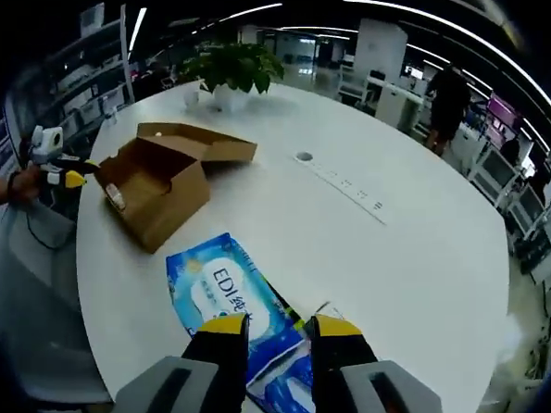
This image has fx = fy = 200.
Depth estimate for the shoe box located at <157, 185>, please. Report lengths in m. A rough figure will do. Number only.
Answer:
0.39
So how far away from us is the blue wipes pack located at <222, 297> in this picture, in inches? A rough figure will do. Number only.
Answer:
8
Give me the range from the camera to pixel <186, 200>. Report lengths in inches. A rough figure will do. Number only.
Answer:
12
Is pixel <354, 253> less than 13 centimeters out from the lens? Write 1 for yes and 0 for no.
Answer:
0
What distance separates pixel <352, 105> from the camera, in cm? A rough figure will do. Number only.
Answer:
275
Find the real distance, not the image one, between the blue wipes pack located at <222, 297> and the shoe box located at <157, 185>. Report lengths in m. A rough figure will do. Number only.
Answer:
0.32
